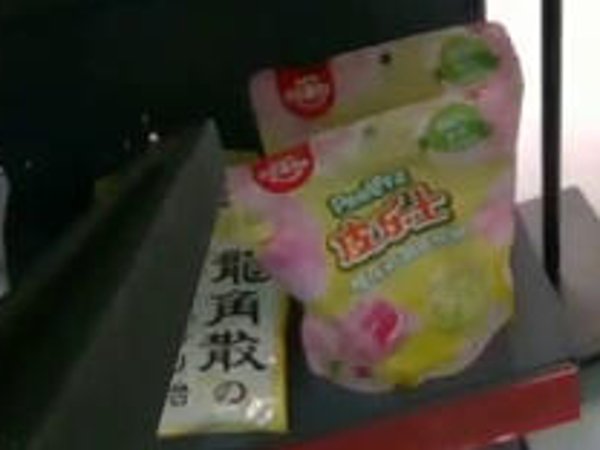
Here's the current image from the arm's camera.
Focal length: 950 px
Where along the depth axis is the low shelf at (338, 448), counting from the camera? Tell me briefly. I'd say 66.1 cm.
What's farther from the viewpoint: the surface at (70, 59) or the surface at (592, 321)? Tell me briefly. It would be the surface at (592, 321).
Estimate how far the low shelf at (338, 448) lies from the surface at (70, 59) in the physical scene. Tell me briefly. About 36.3 cm.
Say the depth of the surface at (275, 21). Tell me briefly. It's roughly 77.8 cm from the lens.
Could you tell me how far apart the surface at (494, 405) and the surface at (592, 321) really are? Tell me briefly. About 68.2 cm apart.
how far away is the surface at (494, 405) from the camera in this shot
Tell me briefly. About 66.4 cm.
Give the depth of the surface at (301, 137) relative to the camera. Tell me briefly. About 59.6 cm from the camera.
